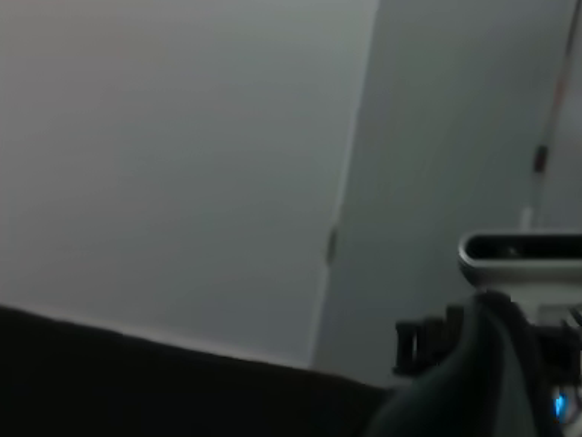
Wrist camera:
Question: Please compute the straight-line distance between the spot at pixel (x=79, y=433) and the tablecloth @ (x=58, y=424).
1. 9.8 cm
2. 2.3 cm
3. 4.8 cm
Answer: 2

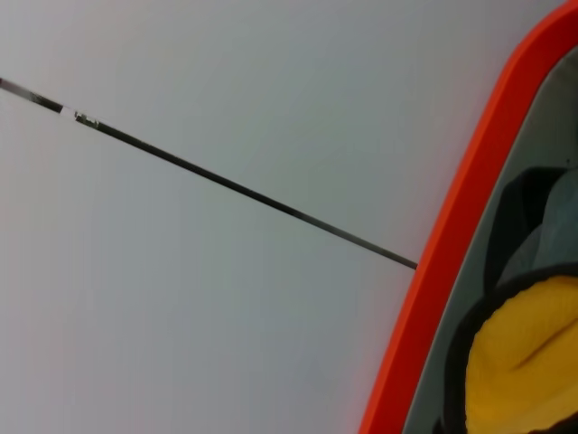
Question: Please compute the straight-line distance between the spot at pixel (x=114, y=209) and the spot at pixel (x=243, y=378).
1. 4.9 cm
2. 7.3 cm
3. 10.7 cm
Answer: 3

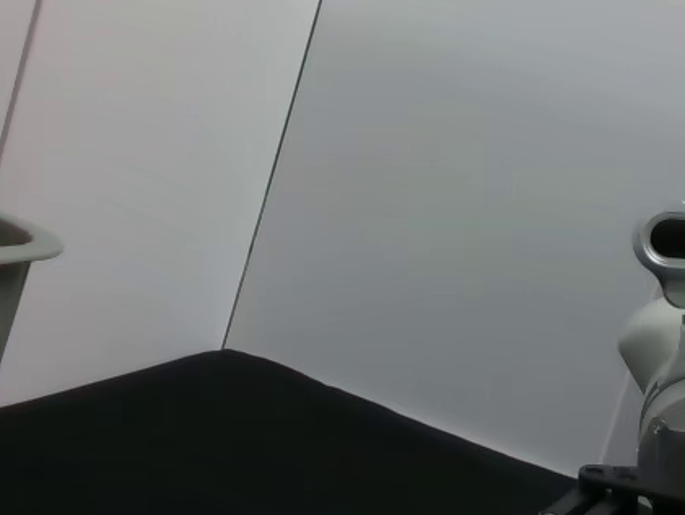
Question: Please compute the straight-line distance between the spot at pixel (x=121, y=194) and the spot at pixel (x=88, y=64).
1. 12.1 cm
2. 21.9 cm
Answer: 1

